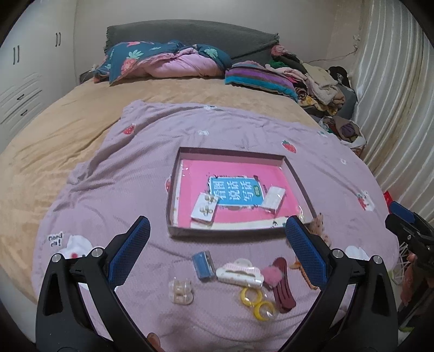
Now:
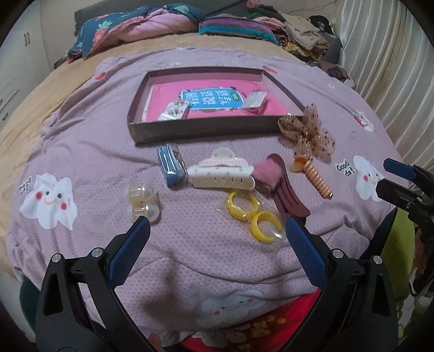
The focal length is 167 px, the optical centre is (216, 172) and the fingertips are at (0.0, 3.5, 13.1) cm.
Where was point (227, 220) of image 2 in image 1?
[239, 305]
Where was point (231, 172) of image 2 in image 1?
[248, 280]
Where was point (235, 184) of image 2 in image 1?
[249, 285]
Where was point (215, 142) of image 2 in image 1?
[237, 243]
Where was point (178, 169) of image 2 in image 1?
[209, 272]
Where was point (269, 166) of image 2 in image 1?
[274, 274]
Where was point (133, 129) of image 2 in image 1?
[172, 229]
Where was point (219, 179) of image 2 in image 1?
[238, 282]
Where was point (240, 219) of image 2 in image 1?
[248, 305]
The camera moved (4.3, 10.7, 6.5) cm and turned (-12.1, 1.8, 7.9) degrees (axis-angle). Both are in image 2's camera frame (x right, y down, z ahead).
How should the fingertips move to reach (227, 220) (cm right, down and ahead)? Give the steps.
In image 1: (239, 305)
Lens distortion: too large to triangulate
Depth ≈ 17.7 cm
Right of the camera = (x - centre x) · depth / focal length = (227 - 216) · 17.7 / 167 = 1.2 cm
Down from the camera = (y - centre y) · depth / focal length = (220 - 172) · 17.7 / 167 = 5.1 cm
Offset = (right, down, depth) - fingertips = (1.2, 5.1, 17.7) - (0.0, 3.5, 13.1) = (1.2, 1.6, 4.6) cm
Between the fingers? no
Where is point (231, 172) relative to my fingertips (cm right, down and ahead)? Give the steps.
In image 1: (248, 280)
Lens distortion: too large to triangulate
Depth ≈ 17.5 cm
Right of the camera = (x - centre x) · depth / focal length = (231 - 216) · 17.5 / 167 = 1.6 cm
Down from the camera = (y - centre y) · depth / focal length = (172 - 172) · 17.5 / 167 = 0.0 cm
Offset = (right, down, depth) - fingertips = (1.6, 0.0, 17.5) - (0.0, 3.5, 13.1) = (1.6, -3.5, 4.4) cm
Between the fingers? no
